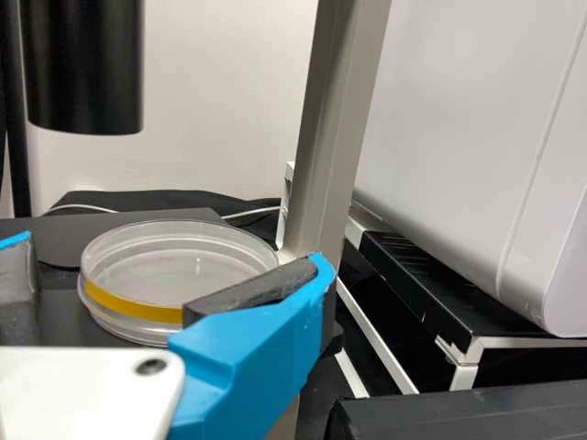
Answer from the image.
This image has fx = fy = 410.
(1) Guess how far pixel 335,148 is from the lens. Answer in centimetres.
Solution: Pixel 335,148 sits about 22.4cm away.
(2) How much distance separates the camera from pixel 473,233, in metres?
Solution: It's about 0.246m away.
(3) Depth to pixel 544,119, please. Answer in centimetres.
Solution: Around 20.7cm.
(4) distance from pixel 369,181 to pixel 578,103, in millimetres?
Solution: Around 184mm.
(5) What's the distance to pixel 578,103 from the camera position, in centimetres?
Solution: Approximately 19.2cm.
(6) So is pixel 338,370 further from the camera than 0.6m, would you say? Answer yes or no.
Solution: no
